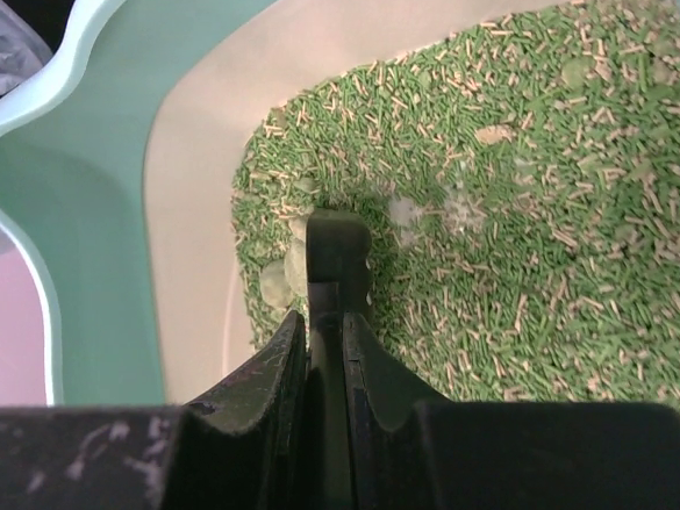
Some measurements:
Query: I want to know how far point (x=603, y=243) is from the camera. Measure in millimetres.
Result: About 178 millimetres.
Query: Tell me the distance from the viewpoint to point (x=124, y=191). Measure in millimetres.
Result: I'd say 261 millimetres.
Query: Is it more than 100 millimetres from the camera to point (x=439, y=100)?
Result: Yes.
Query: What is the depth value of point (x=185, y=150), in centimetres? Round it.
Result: Looks like 27 centimetres.
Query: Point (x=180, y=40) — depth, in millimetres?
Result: The camera is 179 millimetres from point (x=180, y=40).
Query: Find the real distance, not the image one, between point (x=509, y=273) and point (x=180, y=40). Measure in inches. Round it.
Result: Approximately 7 inches.
